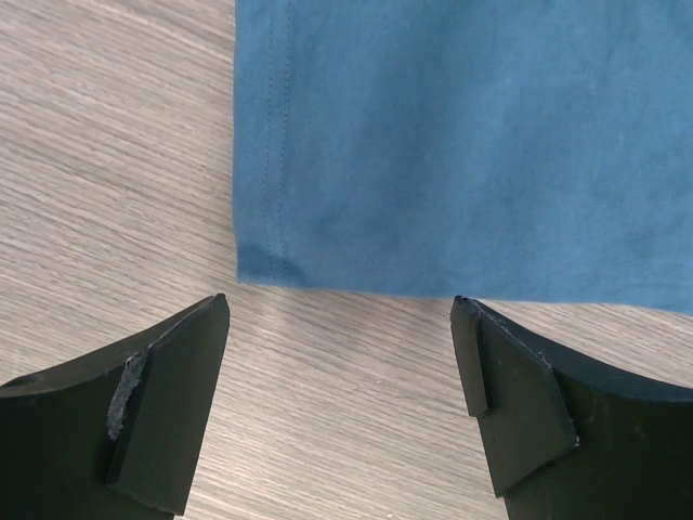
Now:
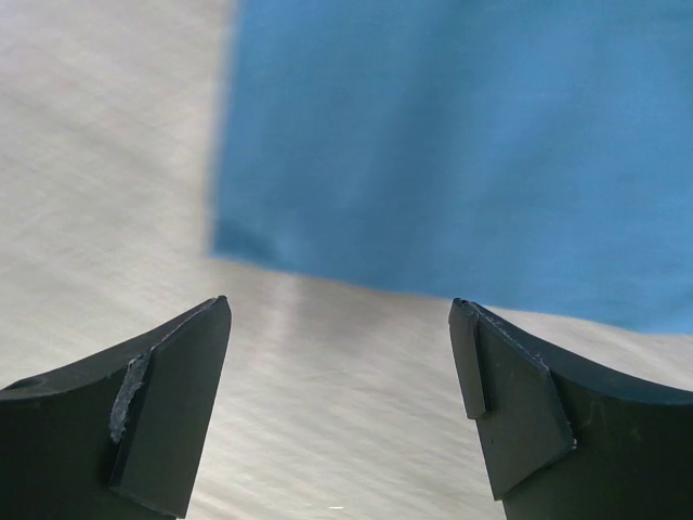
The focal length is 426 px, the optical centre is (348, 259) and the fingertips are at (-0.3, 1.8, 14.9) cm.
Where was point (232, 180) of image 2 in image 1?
[246, 204]
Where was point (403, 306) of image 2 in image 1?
[427, 309]
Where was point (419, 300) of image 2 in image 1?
[442, 304]
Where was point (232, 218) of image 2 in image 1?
[248, 240]
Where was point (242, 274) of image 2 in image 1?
[266, 296]
